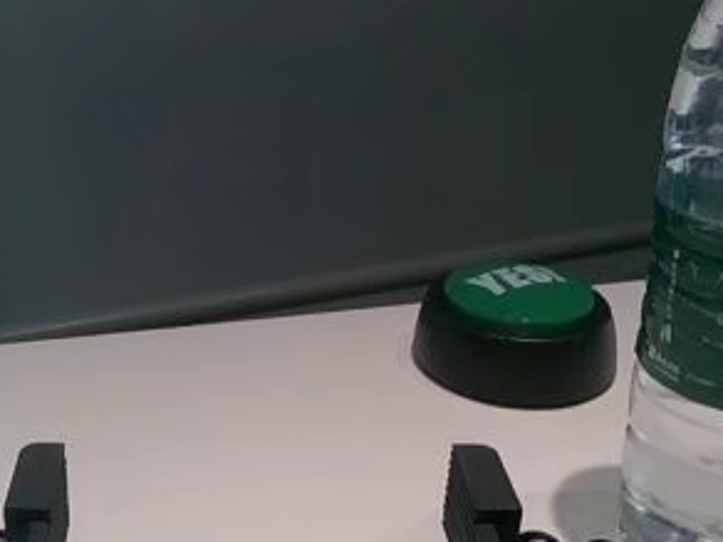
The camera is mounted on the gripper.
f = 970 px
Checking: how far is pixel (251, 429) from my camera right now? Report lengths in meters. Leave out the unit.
0.386
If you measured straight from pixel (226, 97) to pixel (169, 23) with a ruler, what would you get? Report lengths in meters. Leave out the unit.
0.091
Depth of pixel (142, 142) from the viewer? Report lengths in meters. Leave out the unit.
0.888
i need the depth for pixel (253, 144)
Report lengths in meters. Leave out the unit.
0.938
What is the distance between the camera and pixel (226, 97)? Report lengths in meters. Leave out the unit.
0.907
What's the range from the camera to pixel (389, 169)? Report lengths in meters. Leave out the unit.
1.015
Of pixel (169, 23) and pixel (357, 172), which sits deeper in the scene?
pixel (357, 172)
